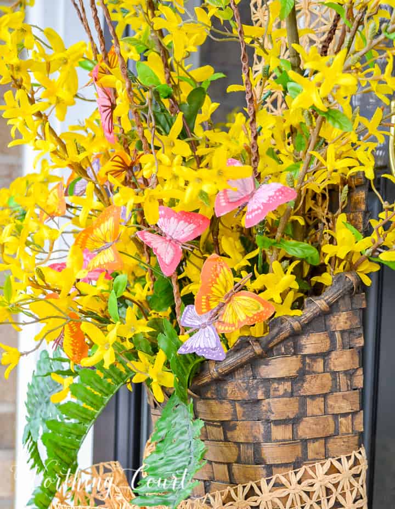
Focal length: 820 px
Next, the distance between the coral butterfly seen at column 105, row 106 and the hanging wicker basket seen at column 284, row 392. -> 33.7 centimetres
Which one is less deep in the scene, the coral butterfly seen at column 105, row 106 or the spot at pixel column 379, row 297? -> the coral butterfly seen at column 105, row 106
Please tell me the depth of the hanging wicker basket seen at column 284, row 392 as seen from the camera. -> 81.4 centimetres
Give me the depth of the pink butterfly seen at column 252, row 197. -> 76.8 centimetres
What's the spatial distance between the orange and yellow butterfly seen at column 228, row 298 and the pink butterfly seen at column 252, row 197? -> 9.8 centimetres
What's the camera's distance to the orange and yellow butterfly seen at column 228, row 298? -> 77.8 centimetres
